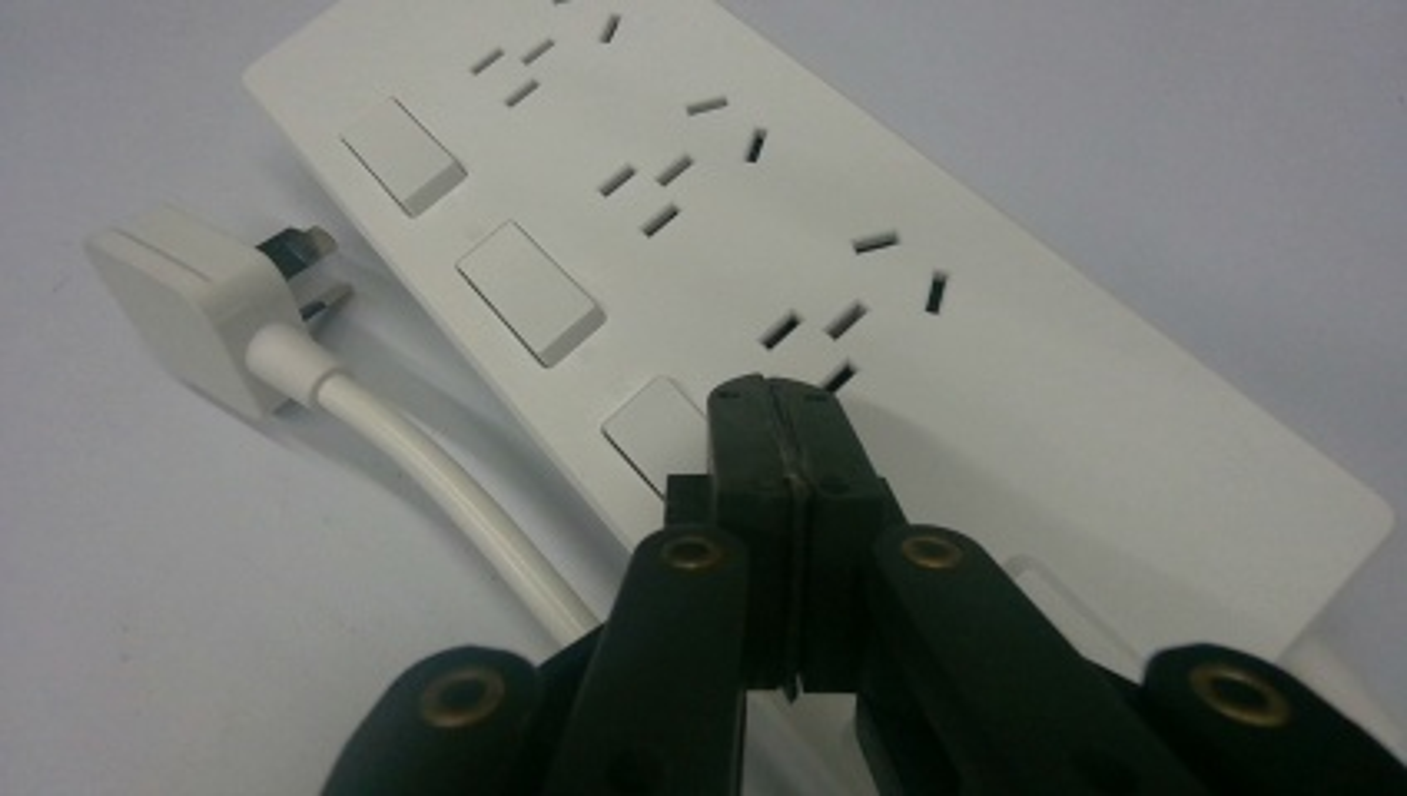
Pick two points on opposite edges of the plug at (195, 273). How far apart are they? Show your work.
Physical size ≈ 3.8 cm
Edges: (116, 229), (301, 334)
Size in pixels = √((301 − 116)² + (334 − 229)²) = 213 px
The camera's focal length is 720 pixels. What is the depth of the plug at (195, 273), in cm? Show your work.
Distance from the camera = focal length × physical size / size in pixels = 720 × 3.8 / 213 = 12.8 cm
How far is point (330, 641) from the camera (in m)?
0.138
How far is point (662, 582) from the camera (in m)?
0.067
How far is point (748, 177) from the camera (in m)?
0.131
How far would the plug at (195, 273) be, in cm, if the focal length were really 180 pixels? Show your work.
Distance from the camera = focal length × physical size / size in pixels = 180 × 3.8 / 213 = 3.2 cm
